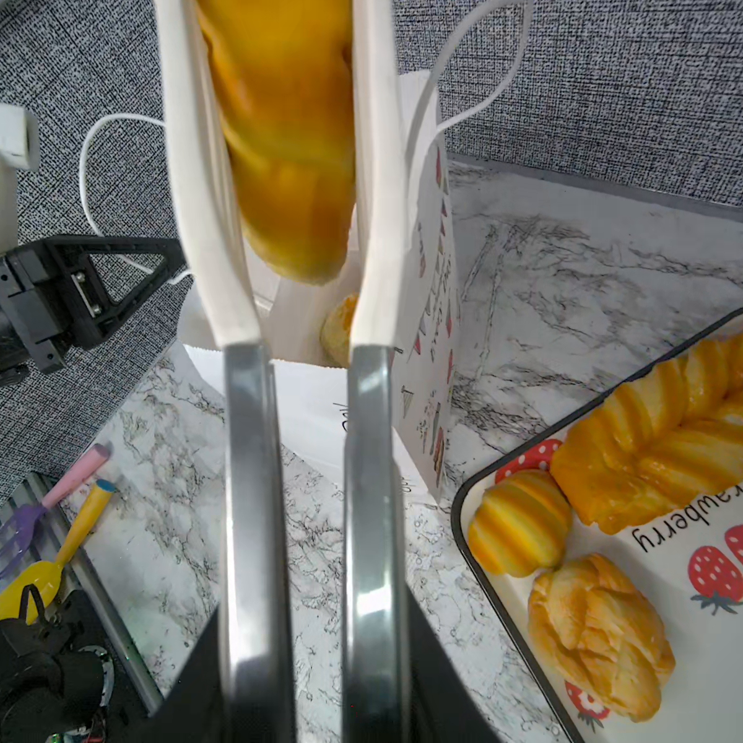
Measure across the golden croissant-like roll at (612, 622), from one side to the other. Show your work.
Physical size ≈ 7.6 cm
Edges: (569, 681), (637, 590)
Size in the image = √((637 - 569)² + (681 - 590)²) = 114 px
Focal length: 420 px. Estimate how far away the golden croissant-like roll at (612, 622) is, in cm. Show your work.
Distance = focal length · physical size / size in the image = 420 · 7.6 / 114 = 28.0 cm
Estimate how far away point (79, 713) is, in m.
0.407
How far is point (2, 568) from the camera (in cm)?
56.3
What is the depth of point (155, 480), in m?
0.545
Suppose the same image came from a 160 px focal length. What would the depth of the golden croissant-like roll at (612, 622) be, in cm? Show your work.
Distance = focal length · physical size / size in the image = 160 · 7.6 / 114 = 10.7 cm
